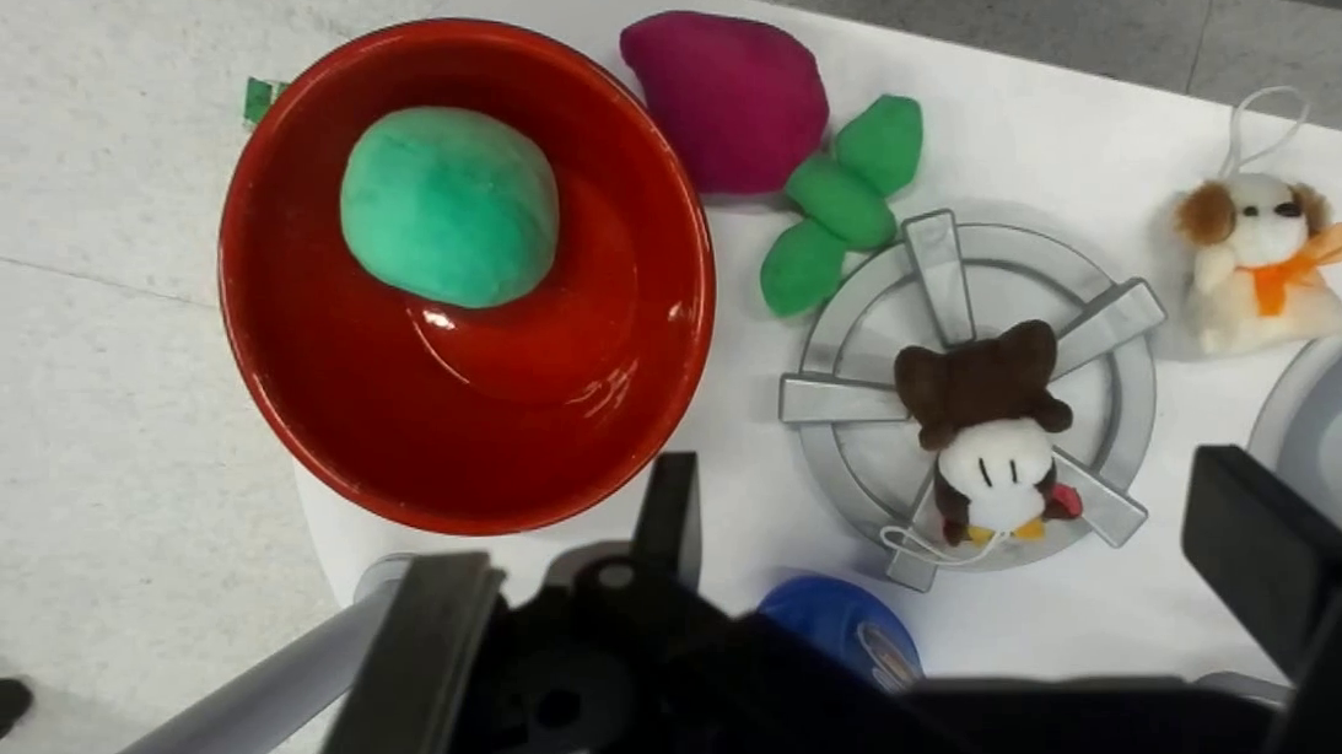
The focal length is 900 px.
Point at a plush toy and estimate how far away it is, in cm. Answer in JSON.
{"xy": [993, 439], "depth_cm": 30.5}
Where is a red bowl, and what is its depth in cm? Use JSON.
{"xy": [589, 439], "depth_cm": 35.2}
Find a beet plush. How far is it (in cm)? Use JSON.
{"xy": [737, 100], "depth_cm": 32.8}
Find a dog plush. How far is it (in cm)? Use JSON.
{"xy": [1265, 272], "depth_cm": 31.4}
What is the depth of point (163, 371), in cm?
92.8
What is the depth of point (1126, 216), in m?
0.35
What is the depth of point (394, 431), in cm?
34.2
